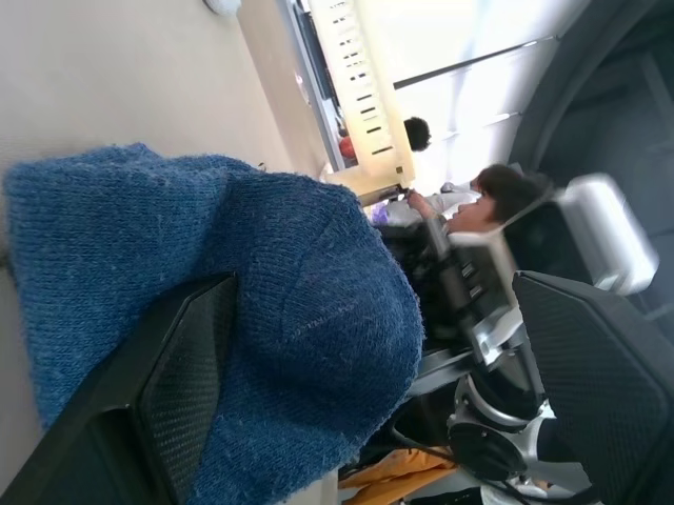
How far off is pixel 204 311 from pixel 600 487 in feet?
0.25

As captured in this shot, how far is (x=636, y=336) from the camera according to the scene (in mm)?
64

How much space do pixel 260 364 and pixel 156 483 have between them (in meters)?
0.04

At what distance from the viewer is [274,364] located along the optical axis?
0.10 meters

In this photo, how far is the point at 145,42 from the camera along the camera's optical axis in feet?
0.55

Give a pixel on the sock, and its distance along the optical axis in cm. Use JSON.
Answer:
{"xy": [296, 315], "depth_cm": 9.5}

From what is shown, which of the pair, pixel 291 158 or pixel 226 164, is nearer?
pixel 226 164

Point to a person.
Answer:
(496, 194)

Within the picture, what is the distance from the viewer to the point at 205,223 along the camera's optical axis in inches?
3.77

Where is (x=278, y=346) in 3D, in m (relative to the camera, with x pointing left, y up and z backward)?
(0.014, -0.021, -0.095)

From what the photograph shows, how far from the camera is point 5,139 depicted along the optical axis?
84 millimetres

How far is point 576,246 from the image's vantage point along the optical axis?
151 mm

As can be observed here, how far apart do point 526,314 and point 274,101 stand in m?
0.33

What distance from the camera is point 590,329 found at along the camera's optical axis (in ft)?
0.23

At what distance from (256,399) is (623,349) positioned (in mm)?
72

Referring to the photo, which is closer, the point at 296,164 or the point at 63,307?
the point at 63,307

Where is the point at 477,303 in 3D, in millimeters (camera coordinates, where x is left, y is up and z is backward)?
(-55, -20, -166)

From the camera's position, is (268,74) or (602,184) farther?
(268,74)

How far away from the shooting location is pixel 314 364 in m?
0.10
